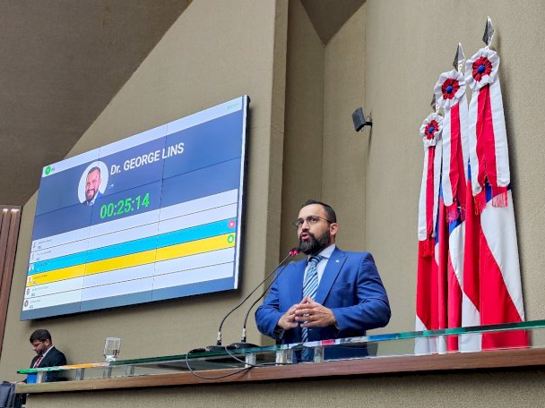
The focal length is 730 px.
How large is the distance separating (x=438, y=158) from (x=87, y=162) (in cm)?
365

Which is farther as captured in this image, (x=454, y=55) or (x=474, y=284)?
(x=454, y=55)

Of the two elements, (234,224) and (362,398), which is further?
(234,224)

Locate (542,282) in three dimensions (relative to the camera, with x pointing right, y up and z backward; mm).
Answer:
(879, -255, -2355)

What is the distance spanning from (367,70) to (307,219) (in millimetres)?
2531

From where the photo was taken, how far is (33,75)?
22.1 ft

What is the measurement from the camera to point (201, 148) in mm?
5123

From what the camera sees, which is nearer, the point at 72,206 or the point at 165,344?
the point at 165,344

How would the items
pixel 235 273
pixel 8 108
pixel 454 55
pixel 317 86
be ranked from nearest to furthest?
pixel 454 55, pixel 235 273, pixel 317 86, pixel 8 108

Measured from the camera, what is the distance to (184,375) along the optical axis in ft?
6.28

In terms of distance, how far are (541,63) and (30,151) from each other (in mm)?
5662

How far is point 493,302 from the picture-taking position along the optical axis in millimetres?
2517

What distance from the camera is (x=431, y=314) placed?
10.6 feet

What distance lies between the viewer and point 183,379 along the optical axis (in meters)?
1.91

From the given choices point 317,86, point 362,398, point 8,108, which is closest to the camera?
point 362,398

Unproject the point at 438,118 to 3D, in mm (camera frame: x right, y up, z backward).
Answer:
(774, 399, -3388)

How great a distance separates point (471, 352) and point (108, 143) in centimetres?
539

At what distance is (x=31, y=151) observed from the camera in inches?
279

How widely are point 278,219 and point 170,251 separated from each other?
2.76 ft

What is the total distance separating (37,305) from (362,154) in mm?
2982

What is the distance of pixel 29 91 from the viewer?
269 inches

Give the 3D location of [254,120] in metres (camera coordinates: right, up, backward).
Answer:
(-0.12, 0.57, -4.98)

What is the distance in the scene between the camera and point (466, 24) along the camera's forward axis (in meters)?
3.29
